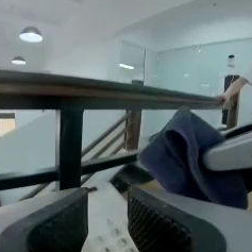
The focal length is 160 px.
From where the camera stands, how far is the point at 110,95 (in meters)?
0.376

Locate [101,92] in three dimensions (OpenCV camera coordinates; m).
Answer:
(-0.055, -0.075, 0.357)

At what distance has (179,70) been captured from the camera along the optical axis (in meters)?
4.921

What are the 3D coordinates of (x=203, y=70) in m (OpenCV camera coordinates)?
(2.273, -1.564, 4.321)

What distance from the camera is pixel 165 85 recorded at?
5.384 meters

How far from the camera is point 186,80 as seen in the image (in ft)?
15.665

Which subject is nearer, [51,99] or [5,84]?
[5,84]

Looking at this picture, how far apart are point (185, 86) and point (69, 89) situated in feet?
16.626

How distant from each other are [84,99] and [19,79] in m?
0.140

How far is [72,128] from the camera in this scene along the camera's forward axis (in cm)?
37.6

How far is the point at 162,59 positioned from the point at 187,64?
102.5cm

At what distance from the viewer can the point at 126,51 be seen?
483.1cm

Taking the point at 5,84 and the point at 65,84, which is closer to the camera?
the point at 5,84

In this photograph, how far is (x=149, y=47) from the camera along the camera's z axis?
521.7 centimetres

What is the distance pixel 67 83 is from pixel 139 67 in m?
5.334

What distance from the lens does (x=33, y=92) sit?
10.23 inches

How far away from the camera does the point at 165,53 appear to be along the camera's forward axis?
17.112 ft

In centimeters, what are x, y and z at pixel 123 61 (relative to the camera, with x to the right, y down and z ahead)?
(-4.4, -205.5, 484.9)

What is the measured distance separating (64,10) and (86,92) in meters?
6.266

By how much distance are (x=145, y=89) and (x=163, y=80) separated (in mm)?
5334
